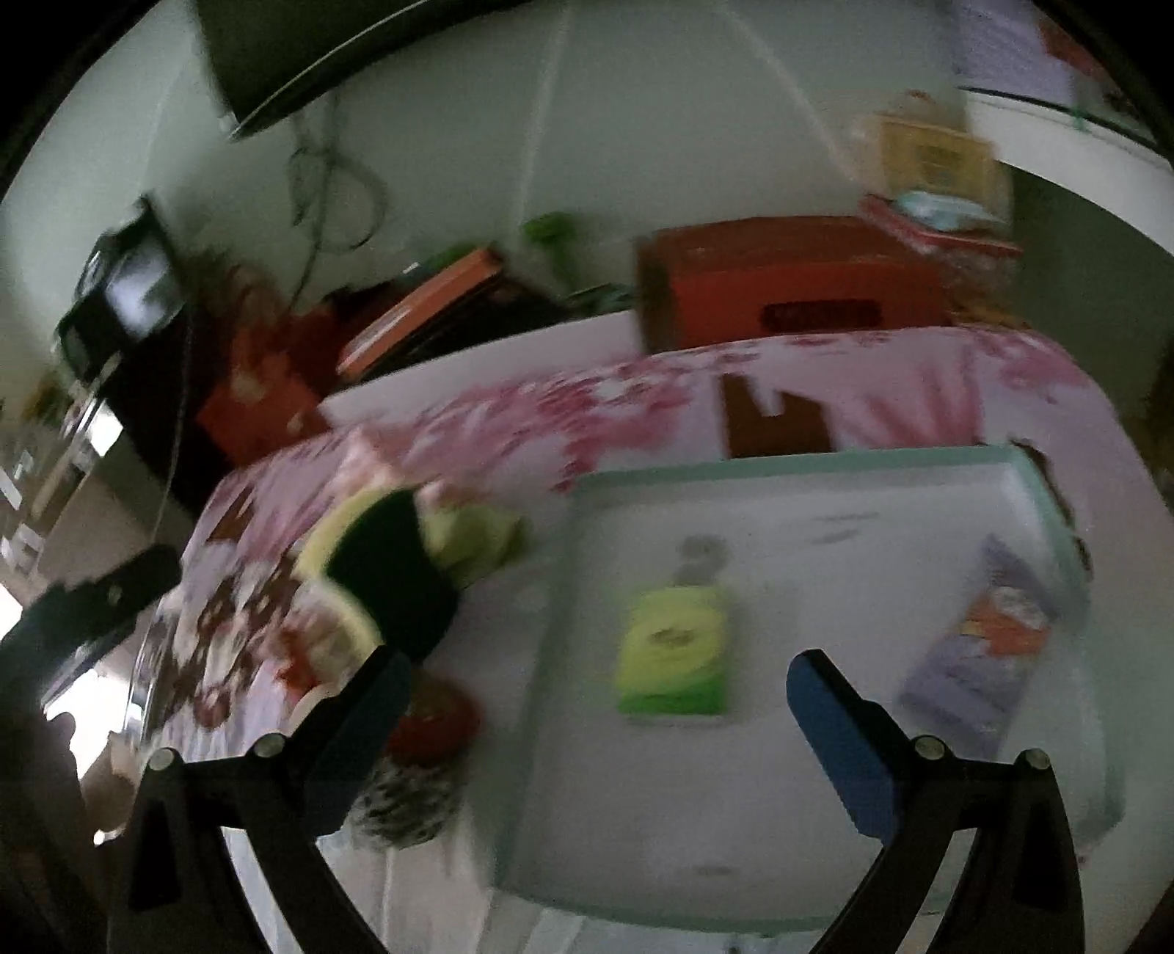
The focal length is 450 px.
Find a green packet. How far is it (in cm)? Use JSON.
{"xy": [676, 654], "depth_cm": 19.0}
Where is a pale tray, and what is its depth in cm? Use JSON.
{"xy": [808, 470], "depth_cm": 24.3}
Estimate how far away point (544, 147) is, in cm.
49.6
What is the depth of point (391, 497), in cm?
21.5
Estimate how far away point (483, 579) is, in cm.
28.2
